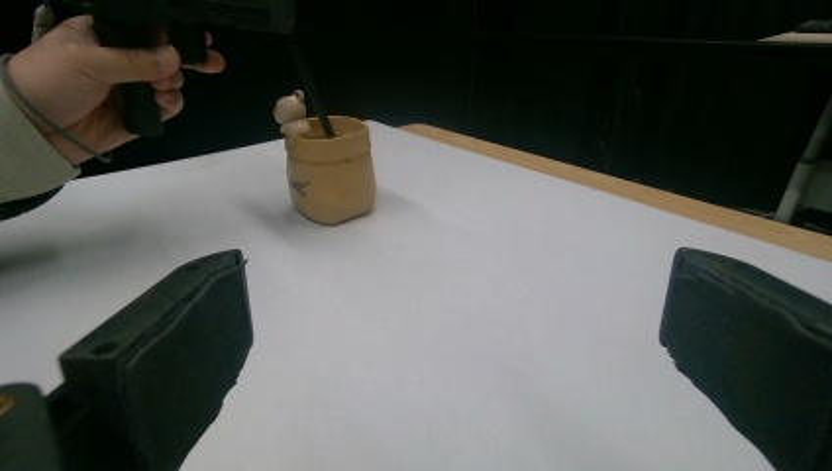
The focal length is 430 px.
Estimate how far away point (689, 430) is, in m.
0.186
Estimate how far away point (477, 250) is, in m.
0.327
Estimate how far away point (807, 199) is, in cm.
131.7
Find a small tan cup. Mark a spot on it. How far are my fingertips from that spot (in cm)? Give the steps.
Where the fingertips would meet: at (448, 268), depth ~ 11.2 cm
Small tan cup: at (330, 175), depth ~ 34.9 cm
Forward = object depth - fingertip depth = 34.9 - 11.2 = 23.7 cm
Right of the fingertips ~ -7.8 cm
Down from the fingertips ~ -5.8 cm
Straight-line distance = sqrt(forward**2 + right**2 + down**2) = sqrt(23.7**2 + (-7.8)**2 + (-5.8)**2) = 25.6 cm
